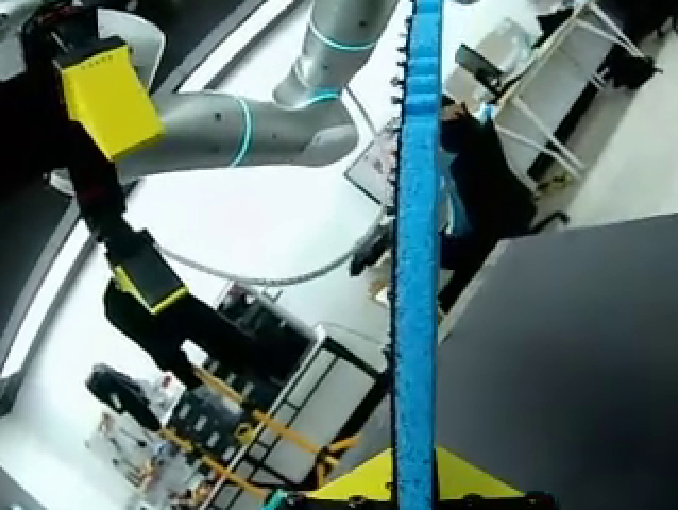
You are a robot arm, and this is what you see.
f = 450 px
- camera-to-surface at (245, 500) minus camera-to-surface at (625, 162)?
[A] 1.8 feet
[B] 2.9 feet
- B
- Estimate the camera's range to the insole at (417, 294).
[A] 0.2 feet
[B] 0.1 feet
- A
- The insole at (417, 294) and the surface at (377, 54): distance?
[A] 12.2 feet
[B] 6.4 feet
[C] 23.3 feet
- A
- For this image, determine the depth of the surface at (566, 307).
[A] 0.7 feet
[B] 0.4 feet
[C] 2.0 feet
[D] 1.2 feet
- C
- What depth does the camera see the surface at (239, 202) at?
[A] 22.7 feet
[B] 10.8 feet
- B
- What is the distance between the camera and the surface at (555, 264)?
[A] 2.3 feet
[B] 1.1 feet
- A
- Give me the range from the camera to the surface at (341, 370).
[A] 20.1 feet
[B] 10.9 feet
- B
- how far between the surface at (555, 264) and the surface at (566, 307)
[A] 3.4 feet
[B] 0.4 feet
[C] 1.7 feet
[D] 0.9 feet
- B
